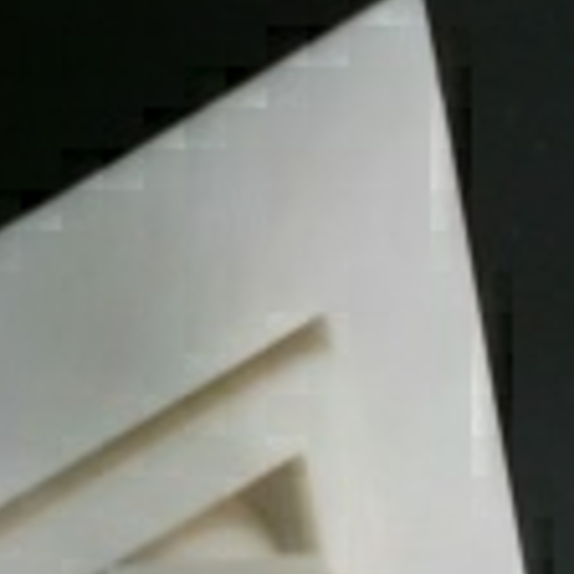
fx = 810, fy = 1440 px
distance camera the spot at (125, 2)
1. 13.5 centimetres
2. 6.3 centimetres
1
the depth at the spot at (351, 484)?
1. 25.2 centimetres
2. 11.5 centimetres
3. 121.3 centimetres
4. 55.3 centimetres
2
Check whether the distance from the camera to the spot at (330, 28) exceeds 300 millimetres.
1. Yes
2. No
2
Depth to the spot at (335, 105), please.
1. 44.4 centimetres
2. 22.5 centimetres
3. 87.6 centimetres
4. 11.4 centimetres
4
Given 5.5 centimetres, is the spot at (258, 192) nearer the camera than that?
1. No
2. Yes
1
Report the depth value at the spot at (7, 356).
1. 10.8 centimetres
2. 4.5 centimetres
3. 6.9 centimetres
1
